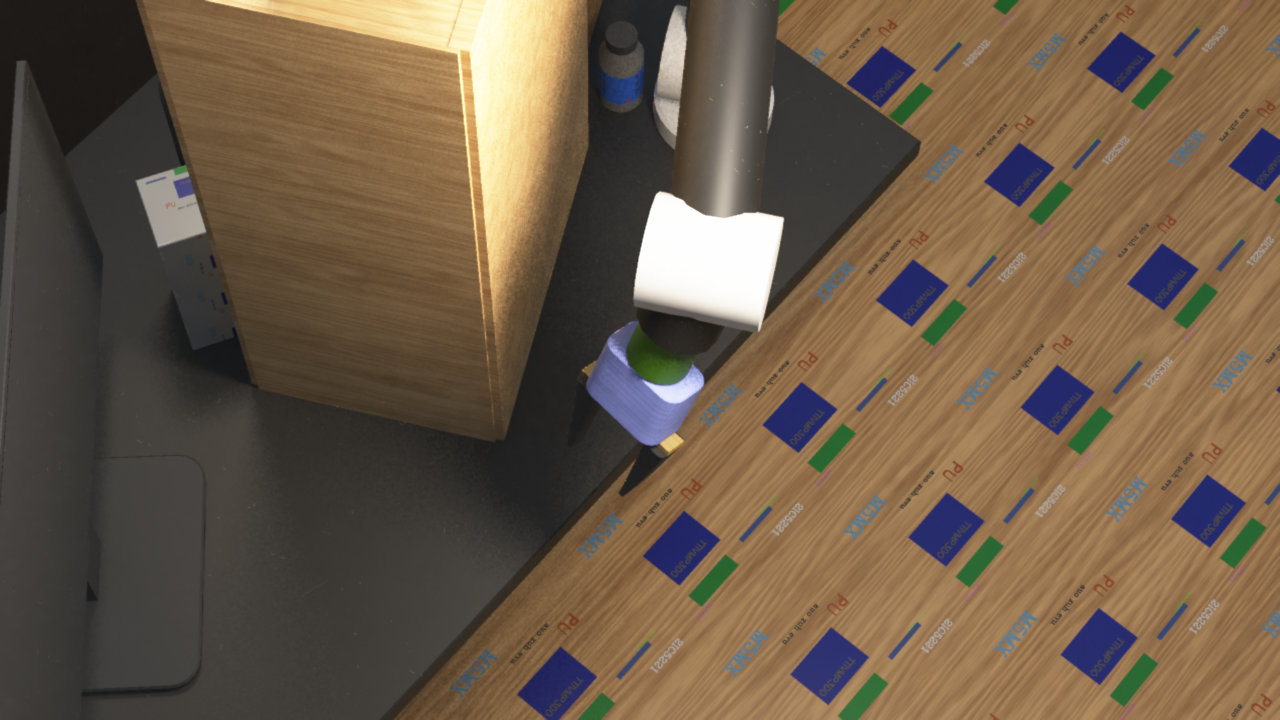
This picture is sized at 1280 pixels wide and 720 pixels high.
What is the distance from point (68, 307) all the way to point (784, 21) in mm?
1367

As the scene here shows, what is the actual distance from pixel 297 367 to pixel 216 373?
11.2cm

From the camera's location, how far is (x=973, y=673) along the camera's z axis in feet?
9.085

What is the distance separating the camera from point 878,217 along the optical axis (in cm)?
302.1

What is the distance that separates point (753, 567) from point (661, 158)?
0.646 m

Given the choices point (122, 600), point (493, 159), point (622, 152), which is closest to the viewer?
point (493, 159)

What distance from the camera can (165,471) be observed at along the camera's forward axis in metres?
2.195

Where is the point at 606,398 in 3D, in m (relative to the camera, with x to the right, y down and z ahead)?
(-0.027, 0.031, 1.935)

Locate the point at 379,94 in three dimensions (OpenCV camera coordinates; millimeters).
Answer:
(-182, -186, 1708)

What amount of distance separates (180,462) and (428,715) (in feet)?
2.114

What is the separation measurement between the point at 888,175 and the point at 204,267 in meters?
0.664

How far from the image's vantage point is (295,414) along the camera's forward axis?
2.232 m

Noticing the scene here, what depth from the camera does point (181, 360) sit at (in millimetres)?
2254

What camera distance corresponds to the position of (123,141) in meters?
2.353

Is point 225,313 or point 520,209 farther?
point 225,313

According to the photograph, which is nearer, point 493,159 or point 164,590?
point 493,159

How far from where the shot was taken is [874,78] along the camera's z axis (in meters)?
3.107

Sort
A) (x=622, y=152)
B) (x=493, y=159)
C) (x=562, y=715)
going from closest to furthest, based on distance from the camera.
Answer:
(x=493, y=159) < (x=622, y=152) < (x=562, y=715)

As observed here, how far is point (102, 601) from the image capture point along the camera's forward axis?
214.2cm

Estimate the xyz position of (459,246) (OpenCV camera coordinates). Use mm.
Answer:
(-140, -88, 1888)

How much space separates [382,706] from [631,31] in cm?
67.0

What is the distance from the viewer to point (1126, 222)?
302.3 cm

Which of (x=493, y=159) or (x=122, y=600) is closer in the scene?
(x=493, y=159)
